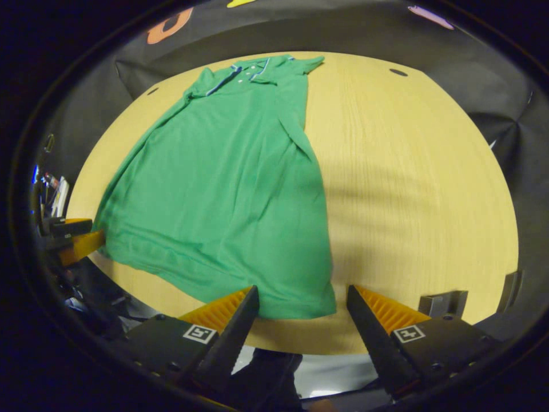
[INFO] nearer item, point 267,184 vs point 227,325: point 227,325
[INFO] d(point 227,325, point 303,248): 9.4 centimetres
[INFO] camera range to point 217,230: 17.1 centimetres
[INFO] measured depth of point 376,129: 19.2 centimetres
[INFO] point 376,129 ↔ point 267,184 distance: 16.3 centimetres
[INFO] measured depth of point 298,220: 16.1 centimetres
[INFO] depth reading for point 303,248: 15.0 centimetres
